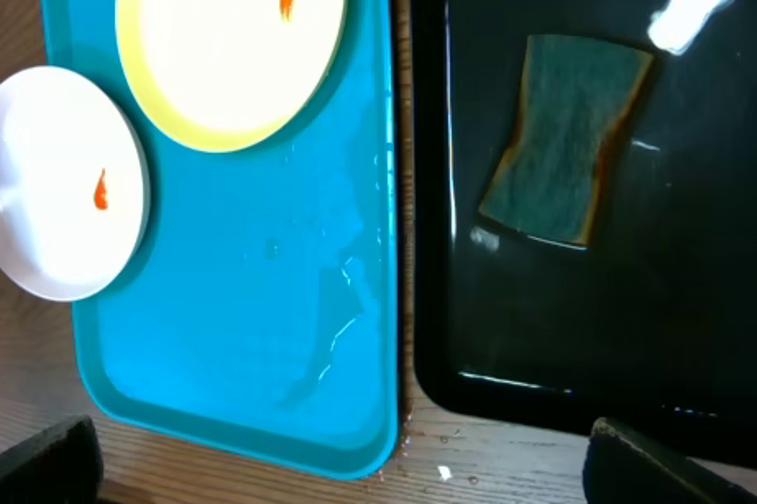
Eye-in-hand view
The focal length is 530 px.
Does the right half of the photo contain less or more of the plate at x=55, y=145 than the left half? less
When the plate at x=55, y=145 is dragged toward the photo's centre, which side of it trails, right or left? left
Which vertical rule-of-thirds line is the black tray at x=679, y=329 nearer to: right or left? right
